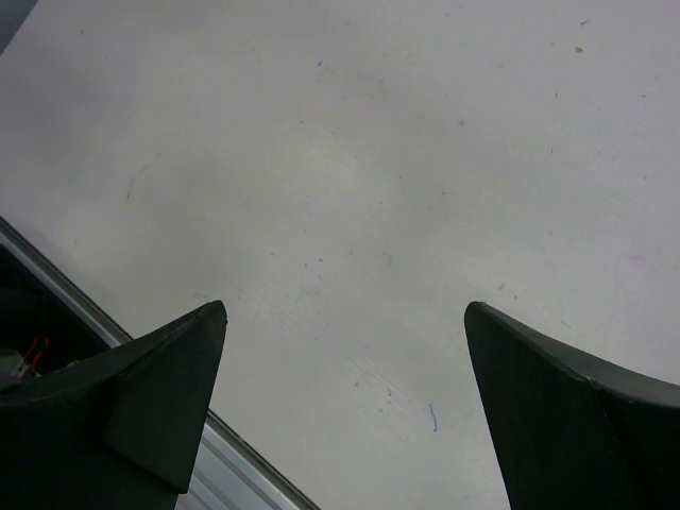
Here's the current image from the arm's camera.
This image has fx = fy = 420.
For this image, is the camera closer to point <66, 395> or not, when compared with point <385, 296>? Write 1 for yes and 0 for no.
1
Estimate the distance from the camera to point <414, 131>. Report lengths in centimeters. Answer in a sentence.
Point <414, 131> sits 40.6 centimetres from the camera.
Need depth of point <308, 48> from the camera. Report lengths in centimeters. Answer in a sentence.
Point <308, 48> sits 43.4 centimetres from the camera.
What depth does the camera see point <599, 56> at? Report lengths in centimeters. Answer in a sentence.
The picture puts point <599, 56> at a depth of 38.1 centimetres.
